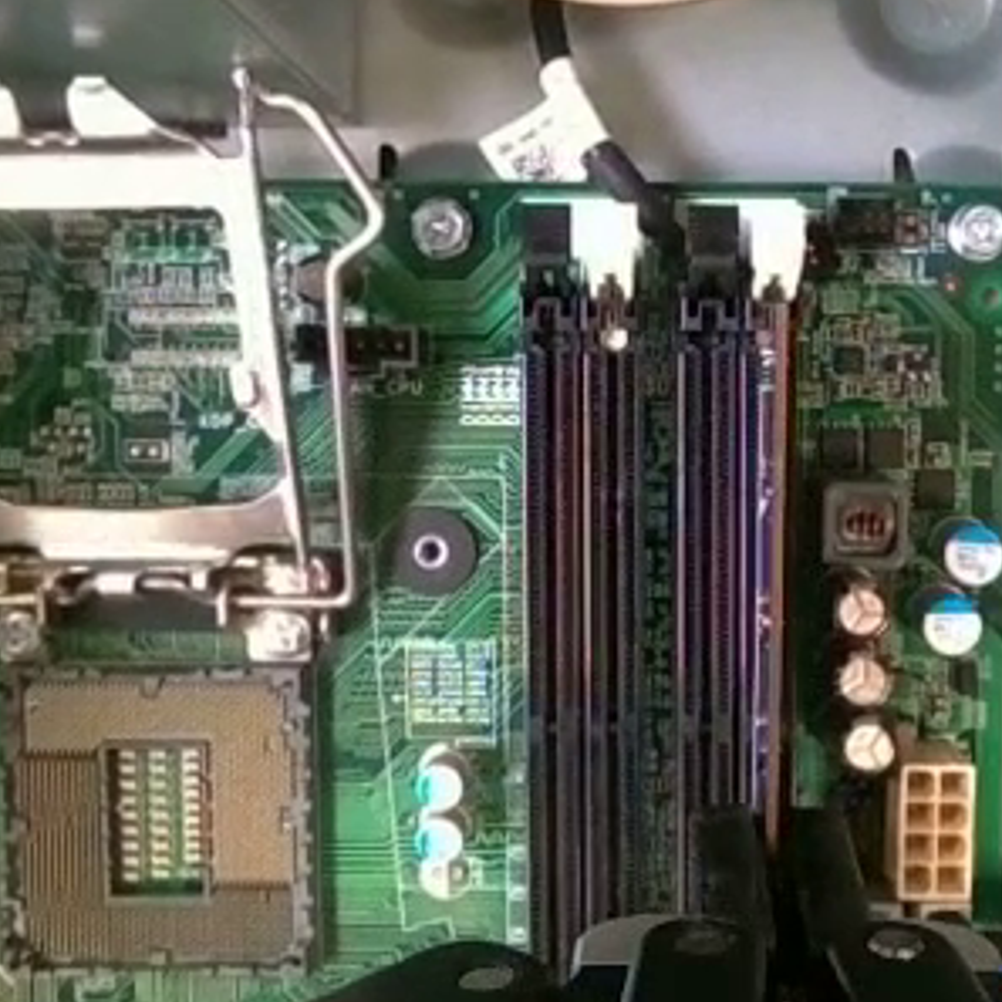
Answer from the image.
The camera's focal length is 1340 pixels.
Question: Hey, how wide's the processor socket? Tell me briefly.
Answer: Close to 4.1cm.

Question: How far from the camera would you say the white power connector is? Tell me briefly.
Answer: Approximately 17.4cm.

